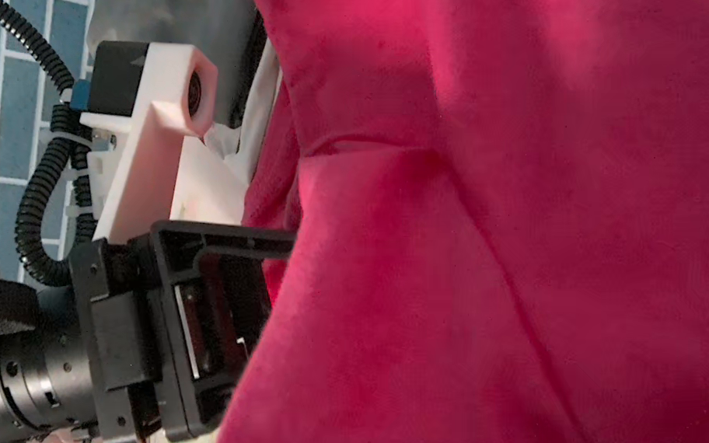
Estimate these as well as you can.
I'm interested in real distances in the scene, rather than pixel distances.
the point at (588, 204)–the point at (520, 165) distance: 1.7 centimeters
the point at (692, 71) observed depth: 13.7 centimeters
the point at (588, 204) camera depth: 14.5 centimeters
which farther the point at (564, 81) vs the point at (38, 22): the point at (38, 22)
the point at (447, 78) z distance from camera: 15.6 centimeters
